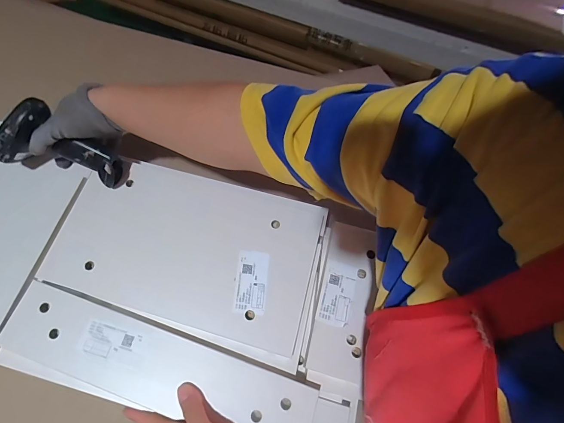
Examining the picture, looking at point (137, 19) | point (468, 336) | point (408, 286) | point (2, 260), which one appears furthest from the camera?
point (137, 19)

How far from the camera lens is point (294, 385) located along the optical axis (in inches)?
14.53

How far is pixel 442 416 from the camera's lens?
21.4 cm

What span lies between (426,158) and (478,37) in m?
1.594

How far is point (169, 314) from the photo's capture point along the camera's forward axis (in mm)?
390

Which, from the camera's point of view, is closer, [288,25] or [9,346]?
[9,346]

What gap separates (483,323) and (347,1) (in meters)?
1.675

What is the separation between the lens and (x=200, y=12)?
165.7 centimetres

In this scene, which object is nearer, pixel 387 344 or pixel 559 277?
pixel 559 277

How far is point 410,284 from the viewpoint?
257 millimetres

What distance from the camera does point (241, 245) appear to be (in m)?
0.436

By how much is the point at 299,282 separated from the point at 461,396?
24.6cm

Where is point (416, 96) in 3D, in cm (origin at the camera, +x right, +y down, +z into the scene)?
(8.9, -7.7, 22.6)

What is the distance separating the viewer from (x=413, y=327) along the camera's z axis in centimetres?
24.9

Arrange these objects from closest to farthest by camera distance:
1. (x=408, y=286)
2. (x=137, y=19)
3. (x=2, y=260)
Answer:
1. (x=408, y=286)
2. (x=2, y=260)
3. (x=137, y=19)

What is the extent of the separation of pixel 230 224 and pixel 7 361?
0.311 metres

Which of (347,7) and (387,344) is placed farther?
(347,7)

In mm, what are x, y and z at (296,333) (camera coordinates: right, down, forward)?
(16, 155, 413)

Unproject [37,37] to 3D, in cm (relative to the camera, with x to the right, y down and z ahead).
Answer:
(-60.9, -43.4, 74.7)

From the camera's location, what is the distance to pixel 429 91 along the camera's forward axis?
0.736ft

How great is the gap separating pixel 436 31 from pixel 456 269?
5.256 feet

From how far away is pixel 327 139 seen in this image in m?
0.265

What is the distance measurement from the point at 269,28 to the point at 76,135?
1480 mm
